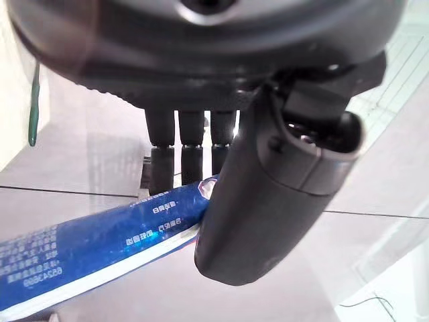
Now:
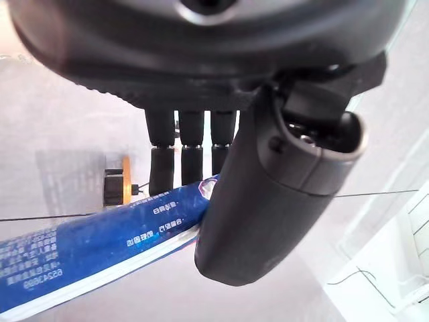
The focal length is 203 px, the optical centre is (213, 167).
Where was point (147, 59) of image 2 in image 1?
on the gripper
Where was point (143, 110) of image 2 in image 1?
on the gripper
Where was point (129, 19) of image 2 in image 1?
on the gripper
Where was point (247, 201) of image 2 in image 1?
on the gripper
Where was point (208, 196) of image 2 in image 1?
on the gripper
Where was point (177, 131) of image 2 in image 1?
on the gripper
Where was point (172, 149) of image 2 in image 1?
on the gripper
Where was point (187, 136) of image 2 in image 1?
on the gripper
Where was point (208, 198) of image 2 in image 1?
on the gripper
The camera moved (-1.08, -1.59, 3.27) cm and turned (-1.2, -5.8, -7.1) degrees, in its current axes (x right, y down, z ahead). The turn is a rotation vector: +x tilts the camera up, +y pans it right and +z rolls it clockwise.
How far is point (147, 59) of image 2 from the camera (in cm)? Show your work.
In image 1: it moves with the camera, so can't triangulate
Depth ≈ 4.5 cm
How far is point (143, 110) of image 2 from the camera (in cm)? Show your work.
In image 1: it moves with the camera, so can't triangulate
Depth ≈ 5.1 cm
